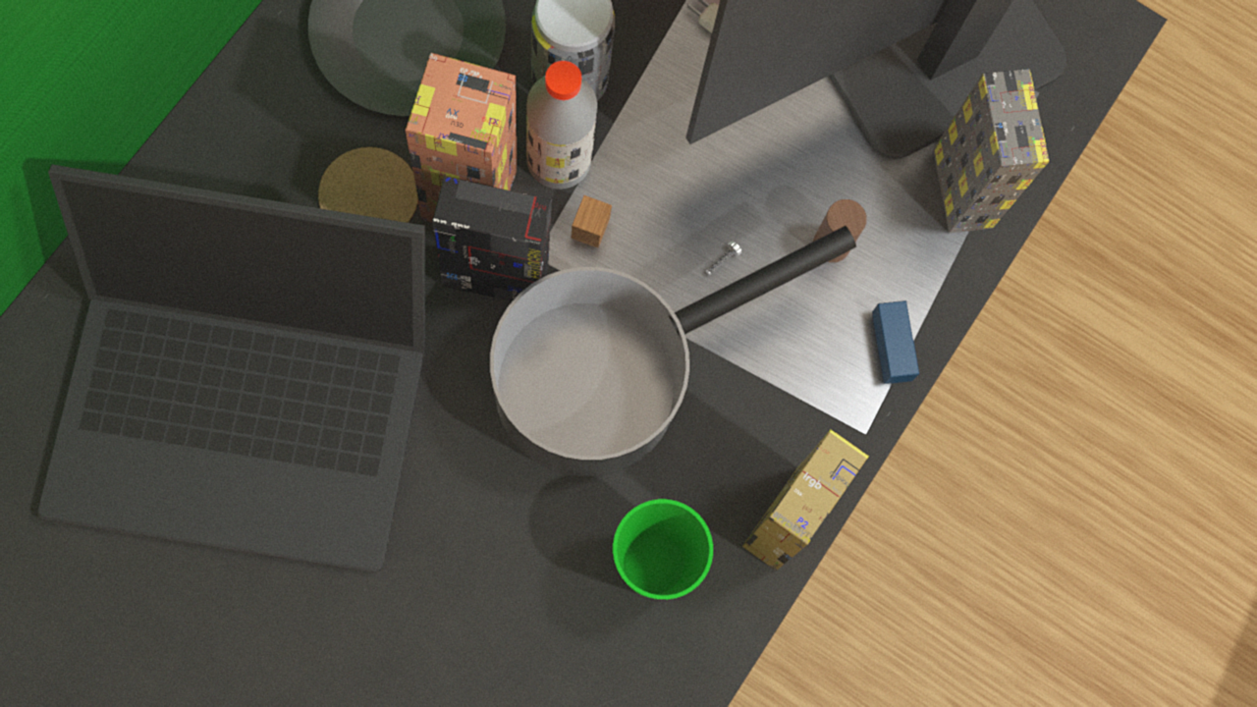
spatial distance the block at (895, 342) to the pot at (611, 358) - 26 cm
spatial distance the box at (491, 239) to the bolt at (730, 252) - 27 cm
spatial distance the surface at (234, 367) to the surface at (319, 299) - 11 cm
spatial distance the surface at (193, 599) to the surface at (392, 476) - 20 cm
